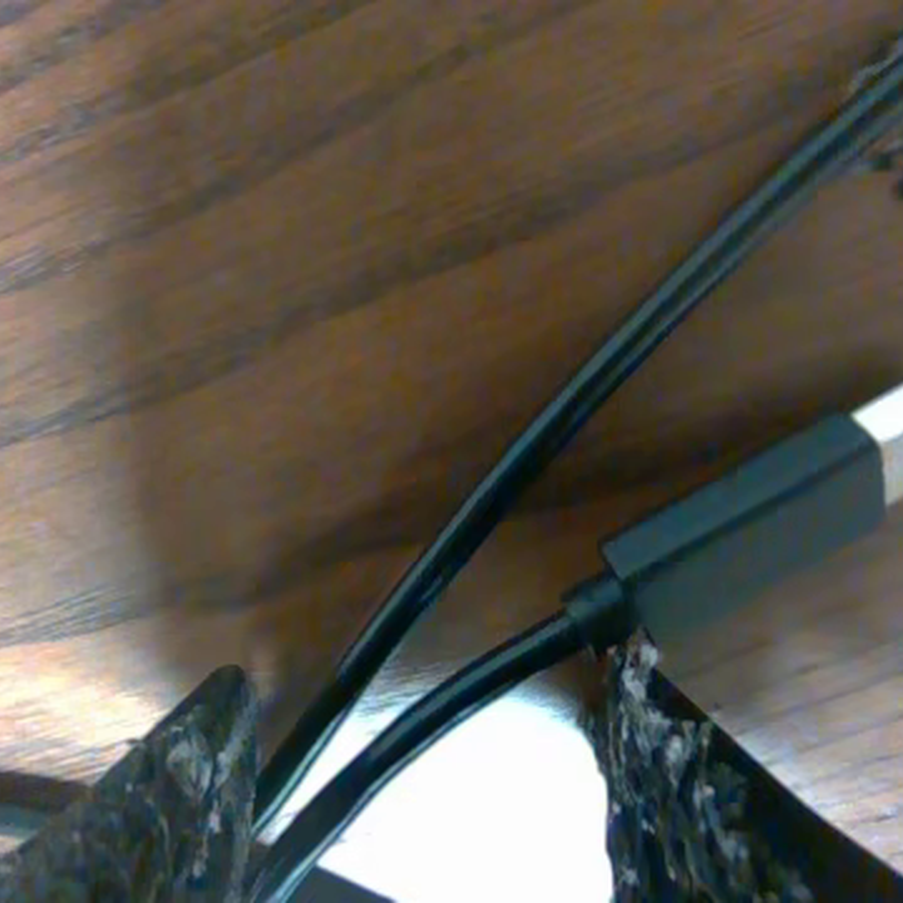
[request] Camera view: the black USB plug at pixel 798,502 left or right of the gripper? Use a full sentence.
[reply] The side of the gripper that the black USB plug at pixel 798,502 is on is the right.
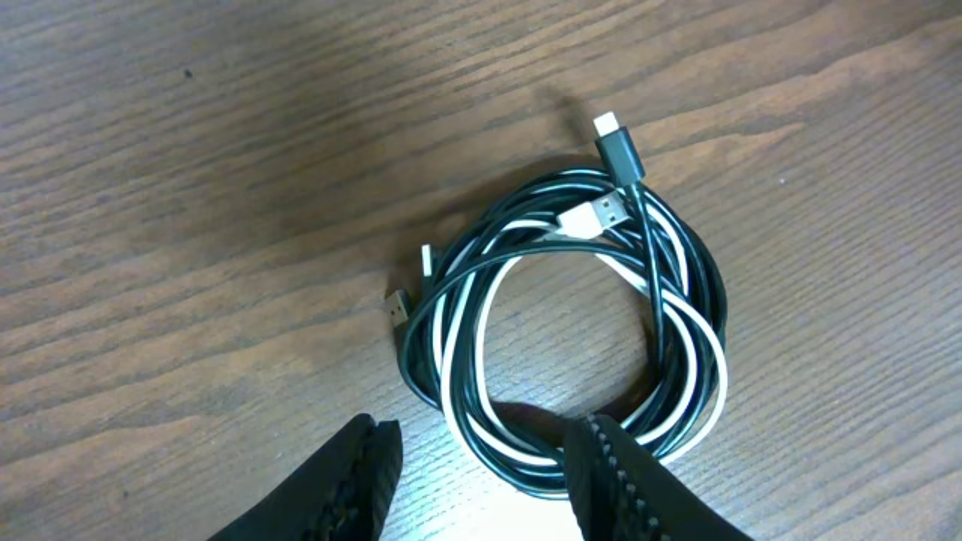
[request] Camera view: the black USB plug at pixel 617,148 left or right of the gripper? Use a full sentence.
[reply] The side of the gripper that the black USB plug at pixel 617,148 is on is the right.
